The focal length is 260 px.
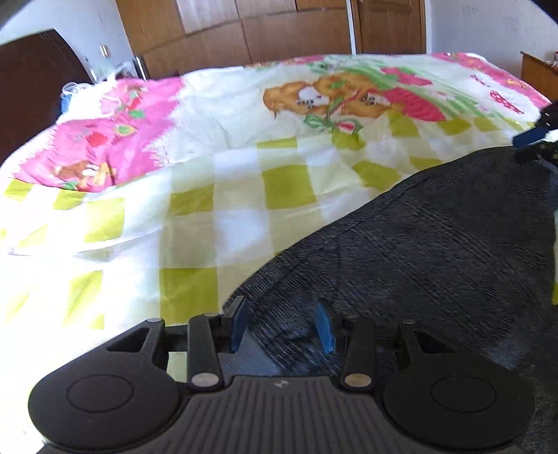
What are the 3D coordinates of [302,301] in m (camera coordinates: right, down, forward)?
(0.016, 0.043, 0.183)

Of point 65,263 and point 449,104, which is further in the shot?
point 449,104

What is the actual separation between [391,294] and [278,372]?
0.095m

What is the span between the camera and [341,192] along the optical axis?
10.71 inches

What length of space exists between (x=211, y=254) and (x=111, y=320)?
11.5 centimetres

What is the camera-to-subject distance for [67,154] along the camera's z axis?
0.353 meters

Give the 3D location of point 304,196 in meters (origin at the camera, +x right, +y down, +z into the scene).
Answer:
(0.025, -0.048, 0.275)

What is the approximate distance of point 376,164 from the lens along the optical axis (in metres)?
0.297

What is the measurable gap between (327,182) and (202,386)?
260mm

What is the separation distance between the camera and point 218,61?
5.182 feet

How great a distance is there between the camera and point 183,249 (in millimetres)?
236

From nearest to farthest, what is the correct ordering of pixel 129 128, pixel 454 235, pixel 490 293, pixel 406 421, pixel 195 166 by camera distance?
pixel 406 421 < pixel 490 293 < pixel 454 235 < pixel 195 166 < pixel 129 128

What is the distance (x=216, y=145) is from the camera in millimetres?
374

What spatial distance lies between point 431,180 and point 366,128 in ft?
0.534

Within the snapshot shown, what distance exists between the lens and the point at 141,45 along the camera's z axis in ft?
4.351

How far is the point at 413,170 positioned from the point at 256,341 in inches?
10.16

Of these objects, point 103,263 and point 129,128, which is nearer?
point 103,263

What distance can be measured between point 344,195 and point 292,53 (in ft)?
6.360

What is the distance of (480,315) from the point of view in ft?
0.475

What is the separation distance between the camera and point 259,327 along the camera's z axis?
17.7cm

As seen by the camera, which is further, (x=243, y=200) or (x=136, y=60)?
(x=136, y=60)

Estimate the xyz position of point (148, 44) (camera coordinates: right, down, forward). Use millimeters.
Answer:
(-991, -1473, 1335)

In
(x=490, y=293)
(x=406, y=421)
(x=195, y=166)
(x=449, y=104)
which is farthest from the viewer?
(x=449, y=104)
